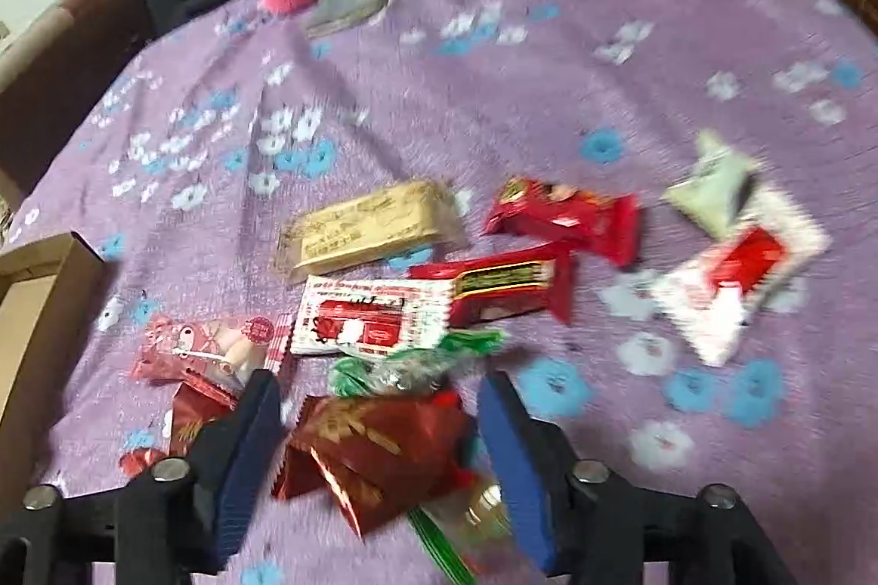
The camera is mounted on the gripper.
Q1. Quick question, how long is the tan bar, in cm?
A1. around 9.6 cm

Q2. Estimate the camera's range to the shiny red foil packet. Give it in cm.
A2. Roughly 13.7 cm.

